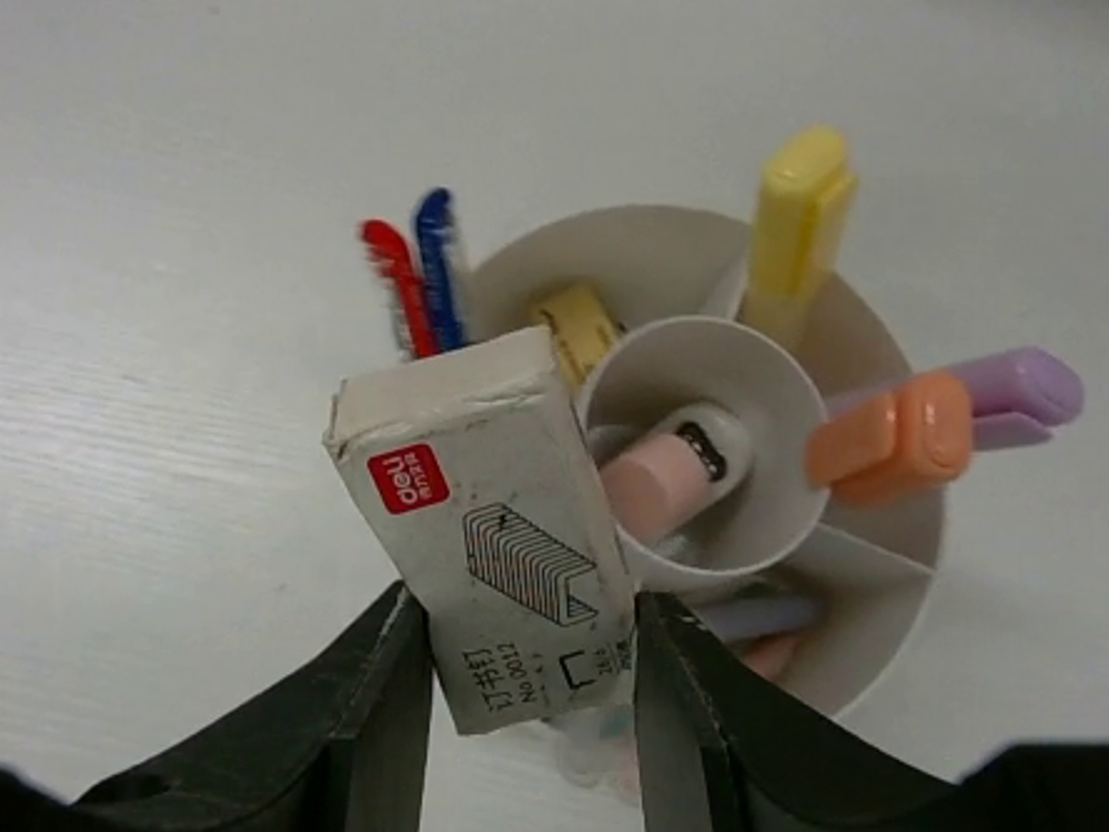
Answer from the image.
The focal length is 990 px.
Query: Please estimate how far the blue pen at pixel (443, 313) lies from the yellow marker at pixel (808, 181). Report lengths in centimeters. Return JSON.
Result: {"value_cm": 8.6}
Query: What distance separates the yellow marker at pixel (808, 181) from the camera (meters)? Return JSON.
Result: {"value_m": 0.214}
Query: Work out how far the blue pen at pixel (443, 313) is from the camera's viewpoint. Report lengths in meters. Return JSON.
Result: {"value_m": 0.226}
